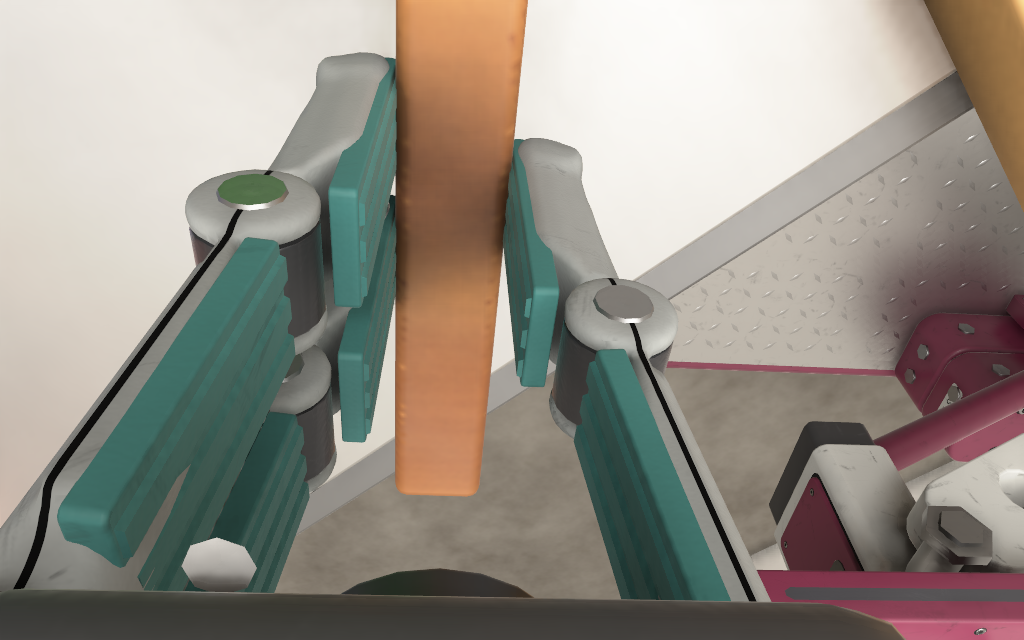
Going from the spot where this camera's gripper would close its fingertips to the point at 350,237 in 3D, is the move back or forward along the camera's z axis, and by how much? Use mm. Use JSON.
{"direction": "back", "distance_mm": 34}

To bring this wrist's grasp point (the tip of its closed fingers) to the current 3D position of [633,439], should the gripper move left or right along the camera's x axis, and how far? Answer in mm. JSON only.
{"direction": "right", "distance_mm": 23}

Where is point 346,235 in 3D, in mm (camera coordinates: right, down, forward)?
(-21, -11, 97)

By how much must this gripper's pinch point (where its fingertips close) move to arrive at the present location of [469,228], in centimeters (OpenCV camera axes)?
(0.3, -0.1, 0.7)

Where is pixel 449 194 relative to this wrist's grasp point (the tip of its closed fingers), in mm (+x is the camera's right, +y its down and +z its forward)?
(0, -6, 3)

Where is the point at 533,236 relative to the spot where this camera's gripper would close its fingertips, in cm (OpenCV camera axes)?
(1.4, 0.3, -1.7)

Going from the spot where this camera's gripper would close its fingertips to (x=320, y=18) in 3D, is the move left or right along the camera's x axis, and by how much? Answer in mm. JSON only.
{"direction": "left", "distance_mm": 33}

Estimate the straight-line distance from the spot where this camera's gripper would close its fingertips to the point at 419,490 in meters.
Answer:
0.075

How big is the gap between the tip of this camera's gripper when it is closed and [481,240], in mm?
10

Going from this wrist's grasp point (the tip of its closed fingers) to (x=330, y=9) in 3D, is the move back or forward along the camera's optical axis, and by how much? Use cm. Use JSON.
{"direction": "forward", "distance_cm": 4.4}

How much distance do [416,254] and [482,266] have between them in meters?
0.012

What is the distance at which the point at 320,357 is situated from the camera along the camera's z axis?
0.351 feet

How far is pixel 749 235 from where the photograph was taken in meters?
0.228

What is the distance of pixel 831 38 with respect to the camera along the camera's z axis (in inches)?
7.23

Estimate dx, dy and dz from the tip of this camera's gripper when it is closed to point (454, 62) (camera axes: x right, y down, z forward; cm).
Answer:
(0.2, -2.4, -1.1)

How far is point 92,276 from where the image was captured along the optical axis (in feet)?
0.709

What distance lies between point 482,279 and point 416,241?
15 mm

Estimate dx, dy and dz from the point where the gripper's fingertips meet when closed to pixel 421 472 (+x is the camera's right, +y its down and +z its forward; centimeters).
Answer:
(-1.0, 5.1, 4.6)

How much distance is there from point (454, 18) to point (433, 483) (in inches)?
4.13

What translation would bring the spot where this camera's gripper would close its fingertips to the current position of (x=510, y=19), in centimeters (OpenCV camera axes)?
(1.0, -3.0, -1.4)
